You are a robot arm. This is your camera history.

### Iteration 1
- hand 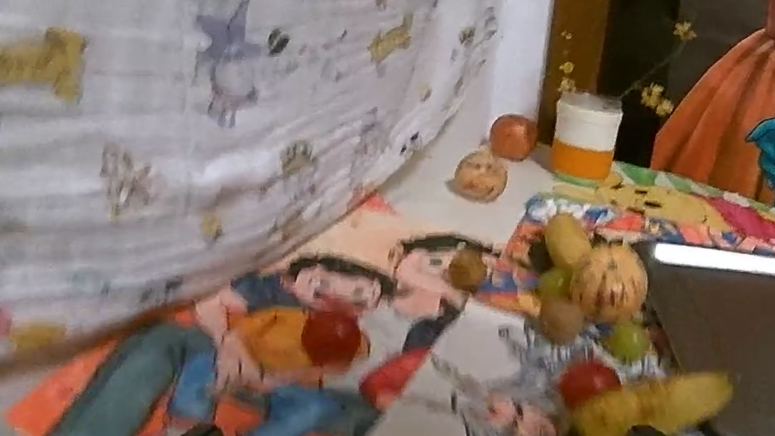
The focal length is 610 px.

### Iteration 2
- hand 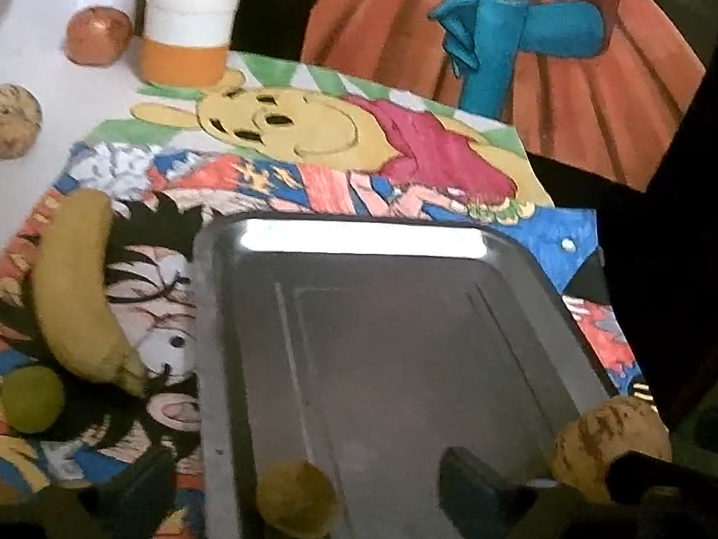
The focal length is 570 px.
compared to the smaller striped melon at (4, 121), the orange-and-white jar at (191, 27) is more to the right in this shot.
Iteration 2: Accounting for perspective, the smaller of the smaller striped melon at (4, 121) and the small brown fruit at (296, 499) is the small brown fruit.
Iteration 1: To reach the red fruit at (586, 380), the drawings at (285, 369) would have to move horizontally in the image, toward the right.
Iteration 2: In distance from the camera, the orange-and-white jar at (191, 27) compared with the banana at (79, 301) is farther.
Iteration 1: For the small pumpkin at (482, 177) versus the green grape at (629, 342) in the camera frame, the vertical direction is up.
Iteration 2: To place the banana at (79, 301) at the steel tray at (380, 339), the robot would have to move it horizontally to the right in the image.
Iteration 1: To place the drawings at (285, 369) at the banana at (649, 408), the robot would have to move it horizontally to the right in the image.
